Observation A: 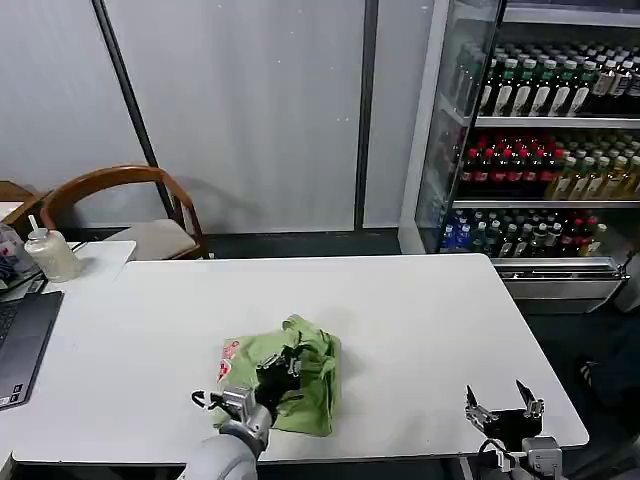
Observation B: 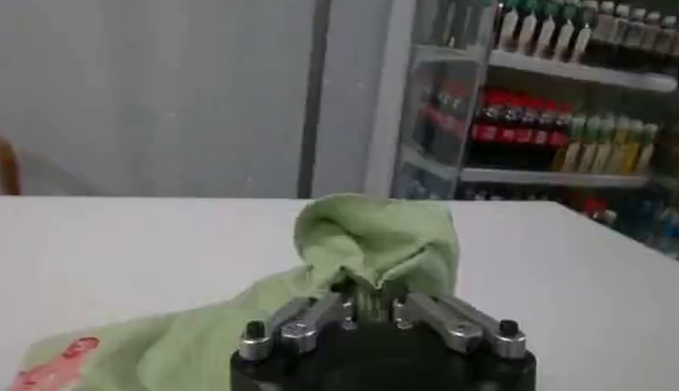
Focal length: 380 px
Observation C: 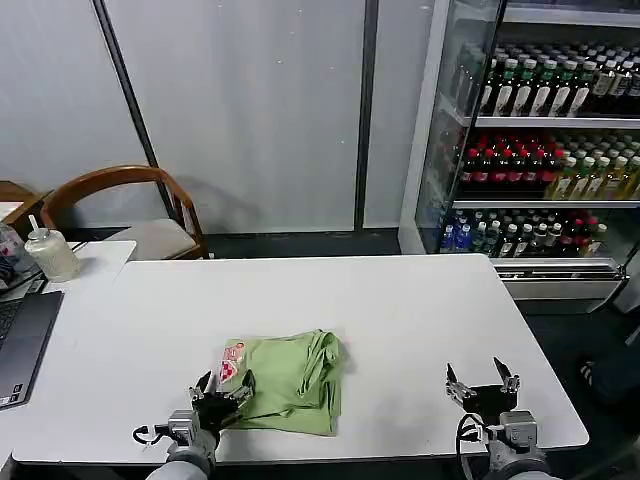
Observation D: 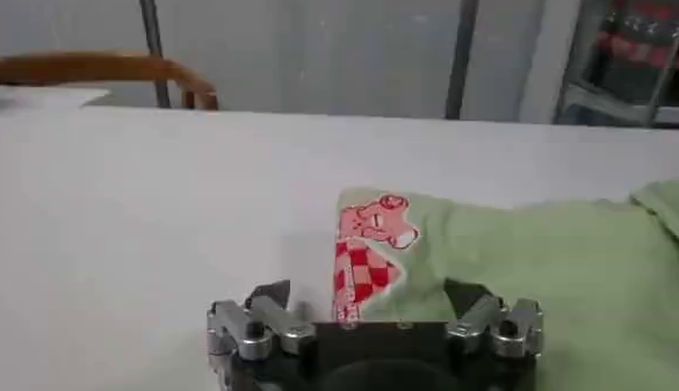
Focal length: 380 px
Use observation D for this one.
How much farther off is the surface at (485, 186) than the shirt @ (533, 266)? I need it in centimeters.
Depth difference is 12.3 centimetres.
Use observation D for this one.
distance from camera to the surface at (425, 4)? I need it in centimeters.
Somewhere near 147.1 centimetres.
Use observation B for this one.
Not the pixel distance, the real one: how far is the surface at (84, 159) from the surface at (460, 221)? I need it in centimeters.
approx 145.4 centimetres
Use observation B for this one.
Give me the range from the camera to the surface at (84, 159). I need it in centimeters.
146.9 centimetres from the camera.
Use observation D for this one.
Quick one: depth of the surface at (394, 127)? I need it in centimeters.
Roughly 56.3 centimetres.
